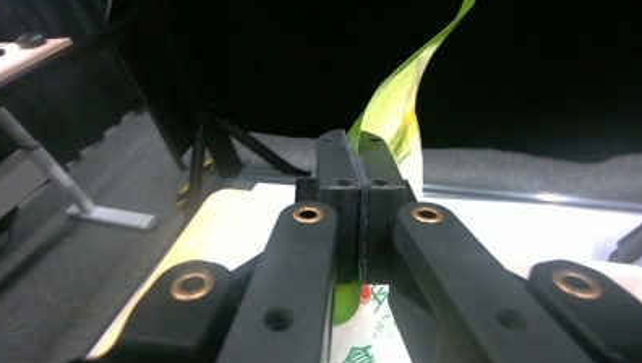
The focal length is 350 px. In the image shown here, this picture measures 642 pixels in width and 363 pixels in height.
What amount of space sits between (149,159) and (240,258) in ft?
5.590

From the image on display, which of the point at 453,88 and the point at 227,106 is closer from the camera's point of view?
the point at 453,88

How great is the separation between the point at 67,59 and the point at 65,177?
0.716 m

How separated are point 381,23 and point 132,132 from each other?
5.553 ft

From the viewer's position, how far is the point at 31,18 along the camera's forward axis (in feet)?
5.526

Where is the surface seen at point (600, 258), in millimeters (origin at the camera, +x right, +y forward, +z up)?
(251, 310, -69)

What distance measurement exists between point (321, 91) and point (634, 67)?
1.065 meters

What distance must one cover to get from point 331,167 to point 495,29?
1.286 meters

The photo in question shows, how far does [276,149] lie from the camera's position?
1.638m

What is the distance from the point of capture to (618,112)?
3.967 ft

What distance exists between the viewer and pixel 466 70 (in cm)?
124.6

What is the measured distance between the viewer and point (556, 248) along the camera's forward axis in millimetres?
325

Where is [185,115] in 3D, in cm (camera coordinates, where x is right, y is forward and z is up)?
(-52.3, 135.6, 25.4)

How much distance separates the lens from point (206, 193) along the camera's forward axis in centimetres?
154.5

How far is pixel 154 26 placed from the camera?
105.4cm

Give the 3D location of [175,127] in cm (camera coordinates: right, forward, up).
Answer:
(-55.4, 134.0, 20.8)

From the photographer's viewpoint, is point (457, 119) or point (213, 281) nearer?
point (213, 281)

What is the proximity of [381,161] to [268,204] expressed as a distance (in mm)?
367

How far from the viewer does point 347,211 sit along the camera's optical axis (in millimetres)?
87

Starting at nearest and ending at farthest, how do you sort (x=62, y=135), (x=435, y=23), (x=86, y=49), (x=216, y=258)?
(x=216, y=258)
(x=86, y=49)
(x=435, y=23)
(x=62, y=135)

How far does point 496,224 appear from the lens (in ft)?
1.179

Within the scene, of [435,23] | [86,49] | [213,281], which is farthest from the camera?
[435,23]

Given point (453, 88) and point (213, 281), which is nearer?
point (213, 281)
